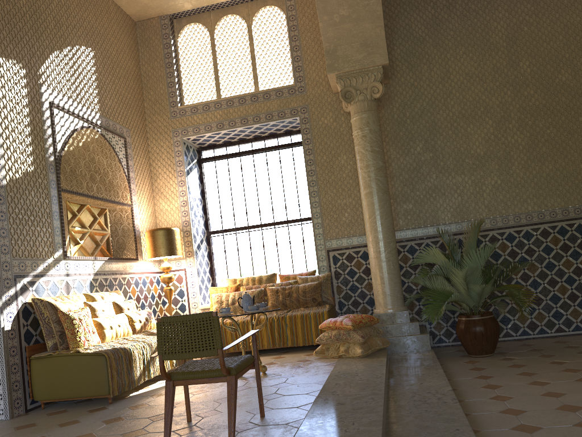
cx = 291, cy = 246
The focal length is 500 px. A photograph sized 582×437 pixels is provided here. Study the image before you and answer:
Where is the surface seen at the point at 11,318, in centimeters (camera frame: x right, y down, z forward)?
(-389, 100, 701)

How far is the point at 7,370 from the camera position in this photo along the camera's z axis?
676 centimetres

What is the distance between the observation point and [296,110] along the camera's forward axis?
11250 millimetres

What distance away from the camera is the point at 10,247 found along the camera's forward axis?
7158 mm

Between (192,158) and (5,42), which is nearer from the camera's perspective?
(5,42)

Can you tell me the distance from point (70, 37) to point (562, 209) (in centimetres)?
1007

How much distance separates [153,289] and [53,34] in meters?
5.38

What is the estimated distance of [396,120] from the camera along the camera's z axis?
10808 millimetres

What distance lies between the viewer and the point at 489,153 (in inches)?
410

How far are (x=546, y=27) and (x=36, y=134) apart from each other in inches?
391

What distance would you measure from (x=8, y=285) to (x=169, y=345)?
11.8 ft

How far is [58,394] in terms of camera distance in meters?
7.00

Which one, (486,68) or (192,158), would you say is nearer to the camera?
(486,68)

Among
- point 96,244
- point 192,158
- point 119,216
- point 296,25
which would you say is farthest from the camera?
point 192,158

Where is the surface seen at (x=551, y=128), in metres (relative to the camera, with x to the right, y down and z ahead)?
(5.28, -2.38, 10.20)

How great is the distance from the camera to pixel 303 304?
33.6 feet

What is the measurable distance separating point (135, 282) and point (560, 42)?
9.99 m

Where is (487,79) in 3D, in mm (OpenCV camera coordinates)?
(4098, -3465, 10471)

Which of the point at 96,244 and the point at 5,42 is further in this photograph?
the point at 96,244

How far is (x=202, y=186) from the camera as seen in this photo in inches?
497

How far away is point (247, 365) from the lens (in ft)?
17.0

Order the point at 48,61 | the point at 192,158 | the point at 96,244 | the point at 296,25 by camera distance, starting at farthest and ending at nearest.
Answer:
the point at 192,158
the point at 296,25
the point at 96,244
the point at 48,61

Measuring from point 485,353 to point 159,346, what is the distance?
20.6ft
